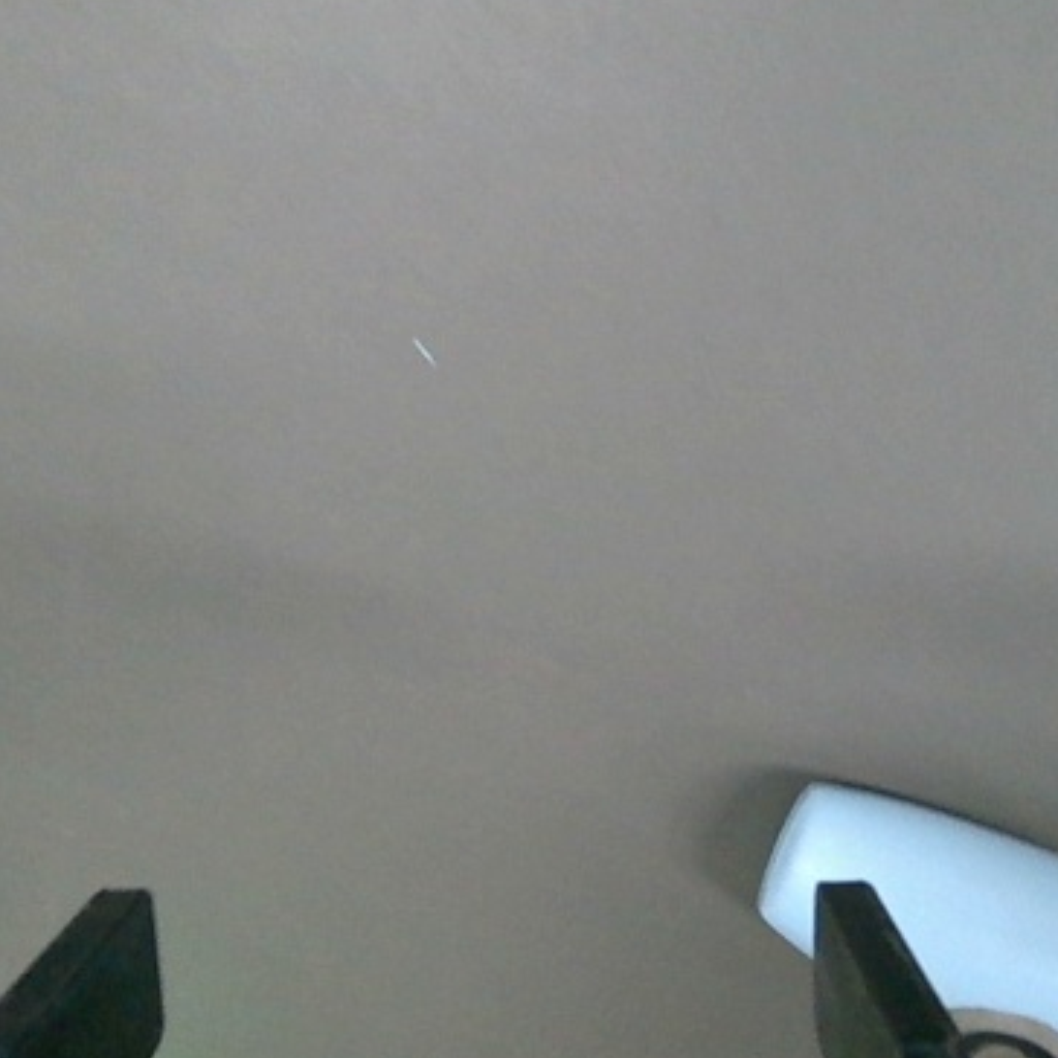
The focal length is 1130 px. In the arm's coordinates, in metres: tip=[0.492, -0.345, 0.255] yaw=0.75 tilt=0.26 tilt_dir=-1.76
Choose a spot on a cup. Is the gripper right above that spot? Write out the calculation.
Cup: at (963, 885)
Spot straight below the gripper: (680, 535)
Error right in the picture ≈ 0.101 m
Error up in the picture ≈ -0.105 m
Picture right, in the arm's axes = (cos(yaw), sin(yaw)) = (cos(0.75), sin(0.75)) = (0.732, 0.682)
Picture up, in the arm's axes = (-sin(yaw), cos(yaw)) = (-0.682, 0.732)
Move = error right × picture right + error up × picture up = 0.101 × (0.732, 0.682) + (-0.105) × (-0.682, 0.732) = (0.146, -0.008) m
Target = tip + move = (0.492, -0.345) + (0.146, -0.008) = (0.638, -0.353) m
Length of the move = √(0.146² + (-0.008)²) = 0.146 m
Lined up (within 0.02 m)? 0.146 ≥ 0.02, so no
